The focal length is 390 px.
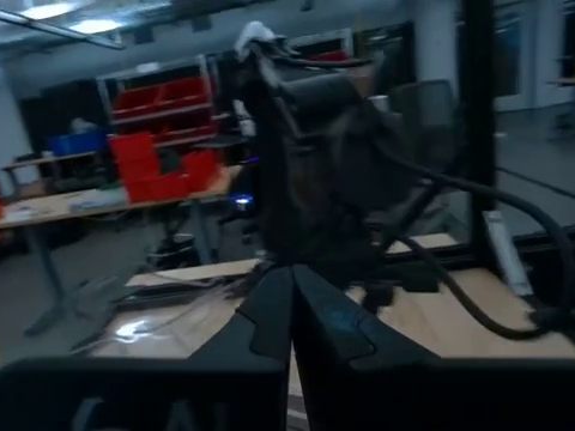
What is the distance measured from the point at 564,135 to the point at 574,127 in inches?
5.25

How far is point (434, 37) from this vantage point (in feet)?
15.682

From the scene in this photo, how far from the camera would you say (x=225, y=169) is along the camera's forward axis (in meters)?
2.690

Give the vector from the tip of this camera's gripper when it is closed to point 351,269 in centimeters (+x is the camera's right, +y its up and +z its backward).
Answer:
(4.7, -2.3, -20.1)

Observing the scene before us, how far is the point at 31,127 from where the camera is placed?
4482 mm

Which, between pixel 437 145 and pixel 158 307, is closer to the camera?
pixel 158 307

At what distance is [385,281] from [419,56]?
512.0 cm

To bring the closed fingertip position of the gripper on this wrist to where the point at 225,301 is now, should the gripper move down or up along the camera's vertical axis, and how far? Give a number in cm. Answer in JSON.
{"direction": "down", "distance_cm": 15.3}

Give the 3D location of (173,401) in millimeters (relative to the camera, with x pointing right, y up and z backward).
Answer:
(-10, -16, -33)

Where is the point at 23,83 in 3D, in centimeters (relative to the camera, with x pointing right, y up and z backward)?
(-331.5, 166.1, -461.7)

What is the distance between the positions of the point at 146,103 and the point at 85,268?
1.753 meters

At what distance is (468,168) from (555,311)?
260mm

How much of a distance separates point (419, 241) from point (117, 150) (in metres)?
1.789

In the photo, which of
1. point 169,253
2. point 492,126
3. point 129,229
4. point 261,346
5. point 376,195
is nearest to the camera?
point 261,346

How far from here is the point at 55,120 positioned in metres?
4.454

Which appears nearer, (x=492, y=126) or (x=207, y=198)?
(x=492, y=126)

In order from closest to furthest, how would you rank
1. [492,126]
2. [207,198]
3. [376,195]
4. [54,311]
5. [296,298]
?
[296,298] < [376,195] < [492,126] < [207,198] < [54,311]

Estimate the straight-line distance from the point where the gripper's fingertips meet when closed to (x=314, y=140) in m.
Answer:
0.275

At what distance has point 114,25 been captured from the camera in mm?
4604

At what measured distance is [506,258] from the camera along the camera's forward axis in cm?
67.9

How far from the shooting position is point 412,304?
2.197 ft

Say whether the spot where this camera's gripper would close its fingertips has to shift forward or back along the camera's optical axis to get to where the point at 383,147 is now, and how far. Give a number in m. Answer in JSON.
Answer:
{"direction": "forward", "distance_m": 0.190}

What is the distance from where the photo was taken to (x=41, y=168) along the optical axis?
418.1cm

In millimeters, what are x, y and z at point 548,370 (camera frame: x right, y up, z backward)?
(24, -15, -38)

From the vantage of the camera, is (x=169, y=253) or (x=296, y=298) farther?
(x=169, y=253)

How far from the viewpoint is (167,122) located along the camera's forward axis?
12.568 ft

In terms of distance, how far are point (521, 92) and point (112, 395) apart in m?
6.218
